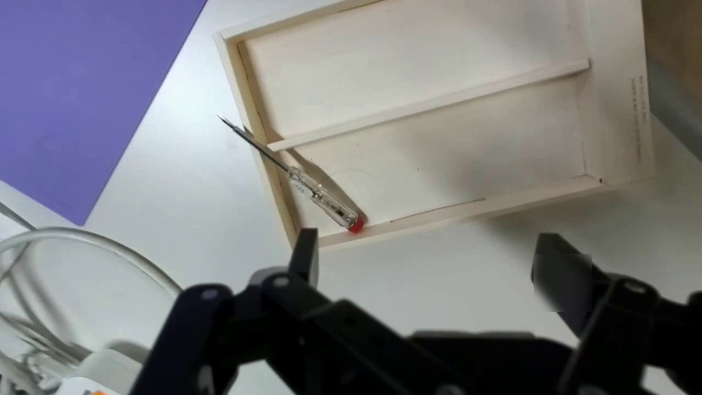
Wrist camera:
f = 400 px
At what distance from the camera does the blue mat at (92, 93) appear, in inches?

12.6 inches

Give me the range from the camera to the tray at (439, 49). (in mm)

304 millimeters

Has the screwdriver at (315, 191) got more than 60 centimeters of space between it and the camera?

no

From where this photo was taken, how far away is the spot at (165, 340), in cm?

9.1 centimeters

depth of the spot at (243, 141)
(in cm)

32.8 centimeters

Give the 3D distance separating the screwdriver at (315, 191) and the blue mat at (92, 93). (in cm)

19.4 centimeters

